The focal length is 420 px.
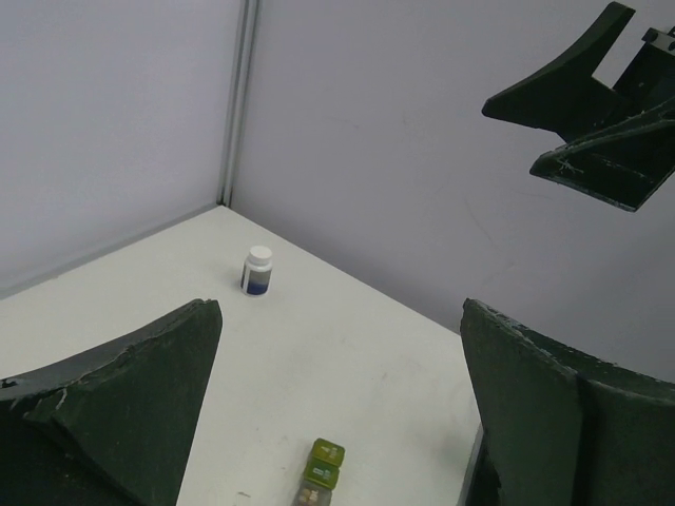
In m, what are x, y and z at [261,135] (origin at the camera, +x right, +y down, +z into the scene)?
(-0.172, -0.272, 0.921)

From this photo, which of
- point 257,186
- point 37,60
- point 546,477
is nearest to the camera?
point 546,477

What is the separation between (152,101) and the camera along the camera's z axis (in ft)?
2.39

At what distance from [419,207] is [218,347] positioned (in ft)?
1.49

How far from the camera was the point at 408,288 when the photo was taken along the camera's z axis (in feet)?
2.94

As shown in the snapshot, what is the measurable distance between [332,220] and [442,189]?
25.5 centimetres

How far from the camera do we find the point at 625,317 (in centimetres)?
71.9

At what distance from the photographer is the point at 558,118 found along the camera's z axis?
34.4 centimetres

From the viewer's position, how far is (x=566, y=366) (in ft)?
0.27

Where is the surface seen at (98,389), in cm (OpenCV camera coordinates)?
(-4.5, 2.5, 7.8)

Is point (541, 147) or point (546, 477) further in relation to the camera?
point (541, 147)

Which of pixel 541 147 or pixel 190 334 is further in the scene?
pixel 541 147

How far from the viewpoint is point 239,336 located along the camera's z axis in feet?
2.21

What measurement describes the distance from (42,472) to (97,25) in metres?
0.71

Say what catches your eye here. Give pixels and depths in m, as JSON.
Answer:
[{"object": "containers", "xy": [322, 472], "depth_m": 0.502}, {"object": "white-capped bottle", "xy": [256, 271], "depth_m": 0.727}]

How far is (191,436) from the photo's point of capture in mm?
124

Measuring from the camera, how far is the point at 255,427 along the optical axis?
55.5 centimetres

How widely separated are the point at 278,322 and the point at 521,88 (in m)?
0.53
